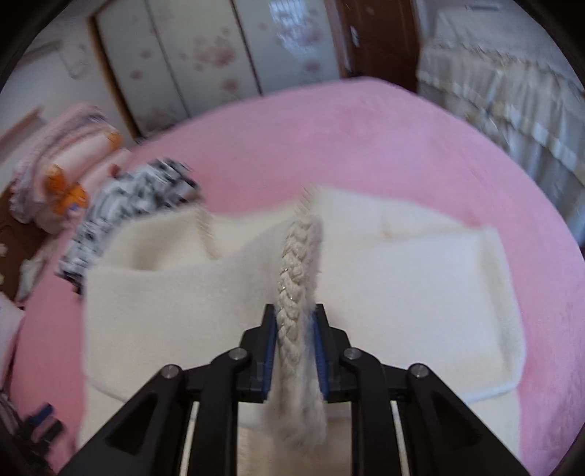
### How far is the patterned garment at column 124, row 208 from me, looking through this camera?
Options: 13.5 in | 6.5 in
13.5 in

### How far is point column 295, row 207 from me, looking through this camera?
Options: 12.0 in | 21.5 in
12.0 in

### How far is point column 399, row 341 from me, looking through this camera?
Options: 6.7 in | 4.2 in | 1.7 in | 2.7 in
6.7 in

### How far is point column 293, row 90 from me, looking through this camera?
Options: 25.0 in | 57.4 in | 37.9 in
37.9 in

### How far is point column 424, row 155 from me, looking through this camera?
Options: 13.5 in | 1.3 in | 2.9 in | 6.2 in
13.5 in

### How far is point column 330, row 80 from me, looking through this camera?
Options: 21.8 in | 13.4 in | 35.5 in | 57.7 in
57.7 in

